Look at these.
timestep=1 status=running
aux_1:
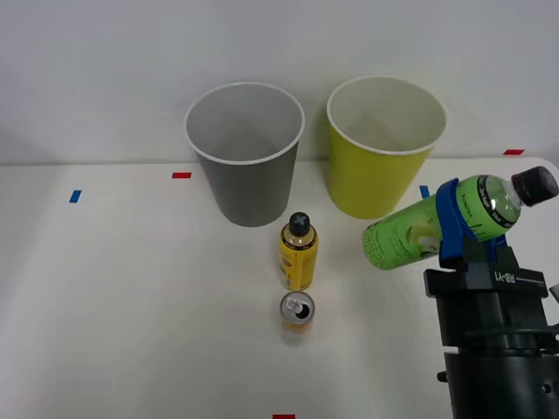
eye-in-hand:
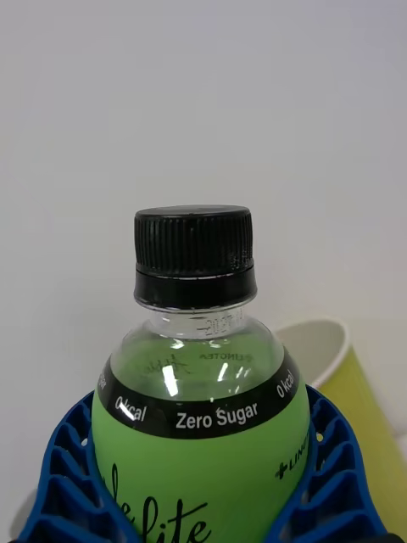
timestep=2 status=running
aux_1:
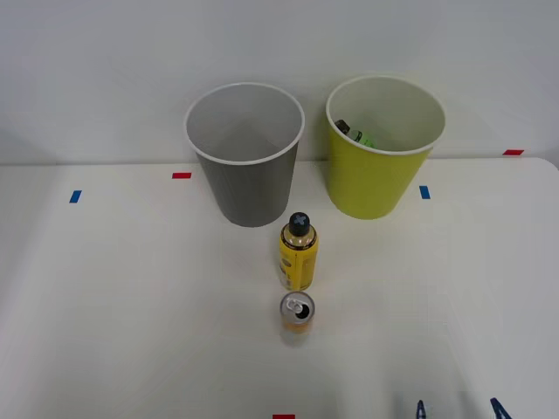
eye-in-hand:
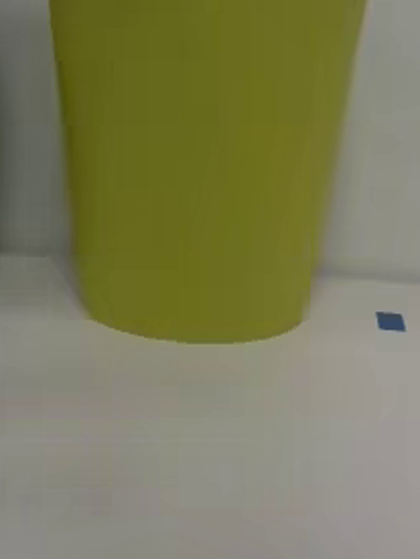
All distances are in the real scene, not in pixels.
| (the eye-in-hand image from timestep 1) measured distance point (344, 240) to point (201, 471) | 43 cm. |
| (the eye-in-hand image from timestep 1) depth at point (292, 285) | 47 cm. |
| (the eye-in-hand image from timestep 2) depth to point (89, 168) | 49 cm. |
